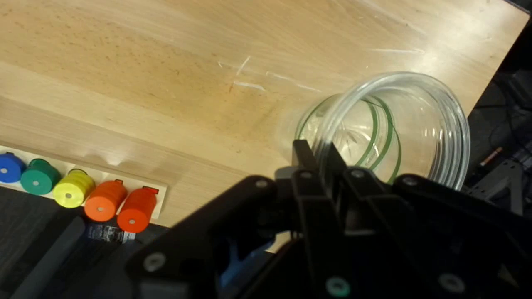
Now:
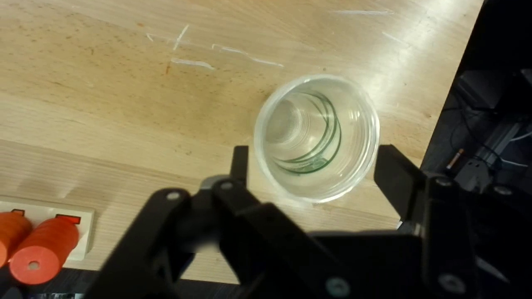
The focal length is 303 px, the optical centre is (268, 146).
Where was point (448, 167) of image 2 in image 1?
[481, 164]
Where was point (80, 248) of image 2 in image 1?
[156, 210]
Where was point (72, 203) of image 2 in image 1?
[153, 178]
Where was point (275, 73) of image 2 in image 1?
[314, 97]
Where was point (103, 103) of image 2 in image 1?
[181, 110]
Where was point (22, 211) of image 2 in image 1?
[121, 181]
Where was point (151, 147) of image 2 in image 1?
[212, 145]
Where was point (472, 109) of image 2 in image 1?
[520, 109]
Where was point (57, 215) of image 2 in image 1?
[143, 186]
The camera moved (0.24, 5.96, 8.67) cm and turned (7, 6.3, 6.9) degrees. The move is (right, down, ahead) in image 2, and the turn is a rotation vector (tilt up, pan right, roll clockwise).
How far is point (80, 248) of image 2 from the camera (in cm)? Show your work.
Match in image 1: (156, 210)
Lens distortion: small
Without the rotation = (156, 210) rotated by (-7, -6.3, -6.9) degrees = (123, 271)
Disparity in x = 123 − 80 = 43 px
Pixels from centre = 123 − 268 = -145 px
Depth = (focal length × move right − pixels from centre × move ahead) / disparity = (303 × 0.24 − (-145) × 8.67) / 43 = (72.72 − (-1257.15)) / 43 = 1329.87 / 43 = 30.9 cm
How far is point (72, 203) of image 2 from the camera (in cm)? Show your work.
Match in image 1: (153, 178)
Lens distortion: small
Without the rotation = (153, 178) rotated by (-7, -6.3, -6.9) degrees = (117, 236)
Disparity in x = 117 − 72 = 45 px
Pixels from centre = 117 − 268 = -151 px
Depth = (focal length × move right − pixels from centre × move ahead) / disparity = (303 × 0.24 − (-151) × 8.67) / 45 = (72.72 − (-1309.17)) / 45 = 1381.89 / 45 = 30.7 cm
